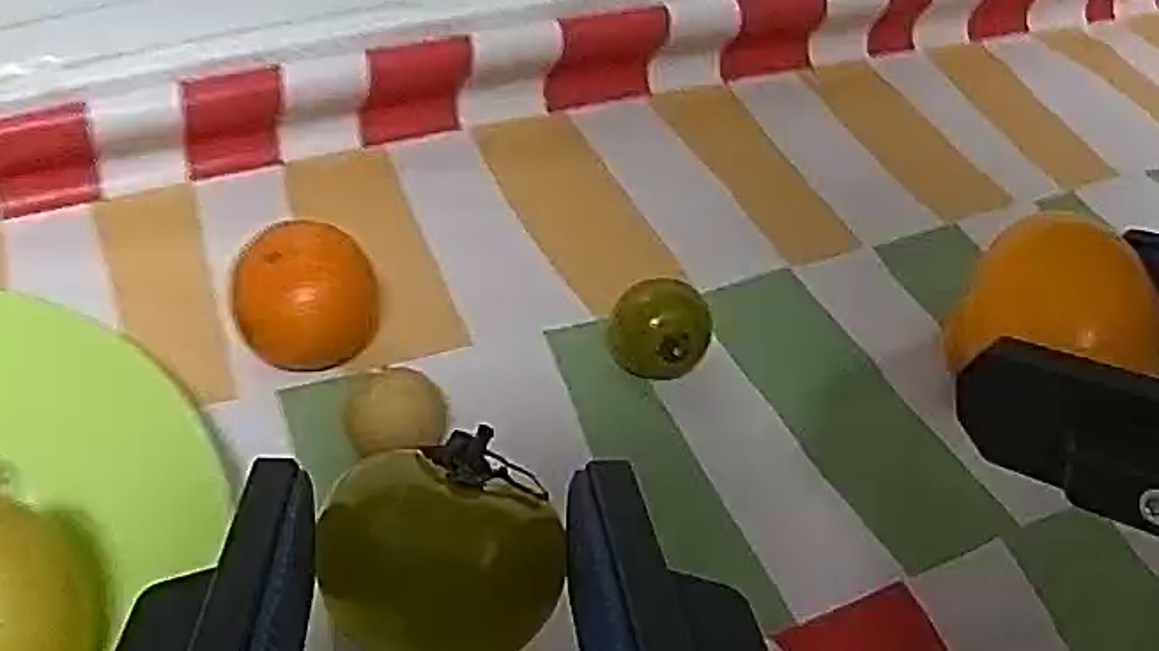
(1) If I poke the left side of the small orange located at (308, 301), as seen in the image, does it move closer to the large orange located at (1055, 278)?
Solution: yes
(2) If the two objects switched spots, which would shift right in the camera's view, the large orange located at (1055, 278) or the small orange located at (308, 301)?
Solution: the small orange
